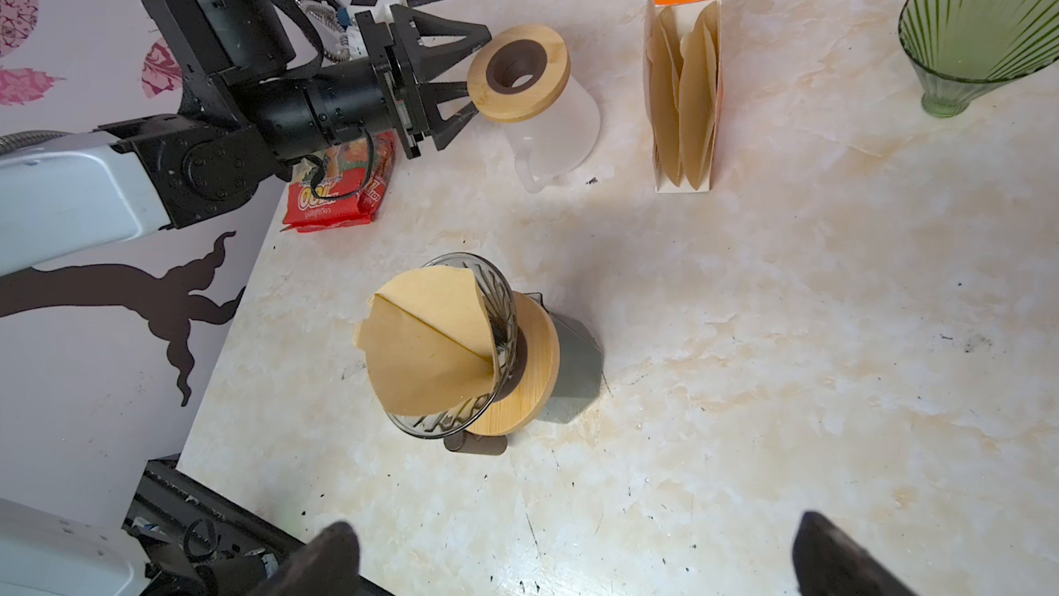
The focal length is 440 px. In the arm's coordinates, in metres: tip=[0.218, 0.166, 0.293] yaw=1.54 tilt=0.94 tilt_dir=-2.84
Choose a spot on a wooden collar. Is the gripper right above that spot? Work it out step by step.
Wooden collar: pixel (528, 377)
Going straight down, the gripper lands at: (724, 500)
Offset right in the picture ~ -0.108 m
Offset up in the picture ~ 0.076 m
Picture right, in the arm's axes = (cos(yaw), sin(yaw)) = (cos(1.54), sin(1.54)) = (0.031, 1.000)
Picture up, in the arm's axes = (-sin(yaw), cos(yaw)) = (-1.000, 0.031)
Move = offset right * picture right + offset up * picture up = -0.108 * (0.031, 1.000) + 0.076 * (-1.000, 0.031) = (-0.079, -0.106) m
Target = tip + move = (0.218, 0.166) + (-0.079, -0.106) = (0.139, 0.060) m
Length of the move = sqrt((-0.079)**2 + (-0.106)**2) = 0.132 m
Lined up (within 0.02 m)? 0.132 >= 0.02, so no
